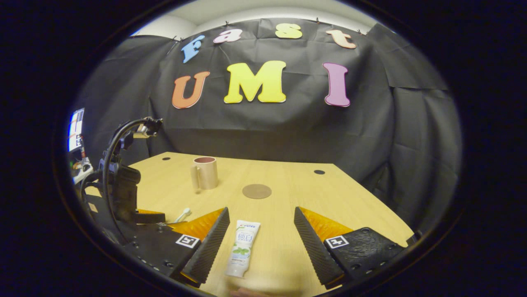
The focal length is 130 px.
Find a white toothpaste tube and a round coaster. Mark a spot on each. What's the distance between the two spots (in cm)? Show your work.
White toothpaste tube: pixel (248, 228), depth ≈ 23.0 cm
Round coaster: pixel (255, 191), depth ≈ 40.3 cm
Gap across the image ≈ 3.9 cm
Depth gap = 40.3 - 23.0 = 17.3 cm
Straight-line distance = sqrt(gap across the image^2 + depth gap^2) = sqrt(3.9^2 + 17.3^2) = 17.7 cm
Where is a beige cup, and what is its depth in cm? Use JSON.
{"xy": [204, 169], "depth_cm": 36.7}
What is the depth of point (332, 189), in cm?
40.3
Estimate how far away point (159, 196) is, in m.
0.29
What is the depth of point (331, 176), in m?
0.51
